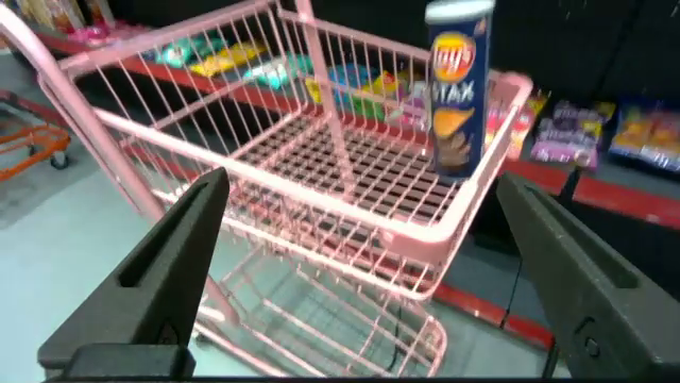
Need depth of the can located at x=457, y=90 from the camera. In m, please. 0.389 meters
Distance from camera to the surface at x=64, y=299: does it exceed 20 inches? yes
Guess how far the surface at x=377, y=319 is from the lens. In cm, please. 94.2 centimeters
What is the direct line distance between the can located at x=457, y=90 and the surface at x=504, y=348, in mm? 774 millimeters
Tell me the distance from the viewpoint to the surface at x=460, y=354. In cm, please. 89.6 centimeters
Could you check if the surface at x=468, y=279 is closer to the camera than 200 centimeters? yes
